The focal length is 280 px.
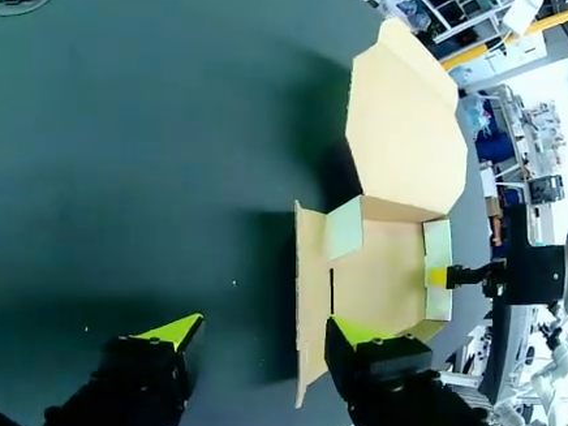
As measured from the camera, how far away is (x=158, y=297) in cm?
14.9

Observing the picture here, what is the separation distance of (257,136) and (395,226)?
0.187 m

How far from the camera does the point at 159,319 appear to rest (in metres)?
0.146

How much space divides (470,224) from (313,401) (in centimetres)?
49.2

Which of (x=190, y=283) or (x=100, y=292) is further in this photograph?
(x=190, y=283)

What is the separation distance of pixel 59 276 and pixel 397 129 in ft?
0.914

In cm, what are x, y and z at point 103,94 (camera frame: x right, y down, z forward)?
(-12.1, -8.2, 14.5)

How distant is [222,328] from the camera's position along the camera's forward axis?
0.168 metres

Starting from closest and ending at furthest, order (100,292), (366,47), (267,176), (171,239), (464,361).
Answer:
1. (100,292)
2. (171,239)
3. (267,176)
4. (366,47)
5. (464,361)

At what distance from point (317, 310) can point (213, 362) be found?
0.085 m

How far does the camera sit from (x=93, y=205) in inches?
5.30

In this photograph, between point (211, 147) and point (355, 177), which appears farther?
point (355, 177)

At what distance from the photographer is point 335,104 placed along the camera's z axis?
0.904 ft

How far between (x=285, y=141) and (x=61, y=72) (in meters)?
0.189

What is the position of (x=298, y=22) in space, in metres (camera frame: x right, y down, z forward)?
(0.022, -0.230, 0.276)

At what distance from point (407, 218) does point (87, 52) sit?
1.144 ft

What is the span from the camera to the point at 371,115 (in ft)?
0.667

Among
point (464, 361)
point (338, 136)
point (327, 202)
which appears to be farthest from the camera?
point (464, 361)

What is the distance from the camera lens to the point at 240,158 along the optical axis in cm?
19.9

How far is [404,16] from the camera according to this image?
2.292 metres

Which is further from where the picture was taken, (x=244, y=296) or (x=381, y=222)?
(x=381, y=222)

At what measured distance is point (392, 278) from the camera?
28.1 centimetres

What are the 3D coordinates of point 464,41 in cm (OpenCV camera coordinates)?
(257.0, -240.1, 266.4)
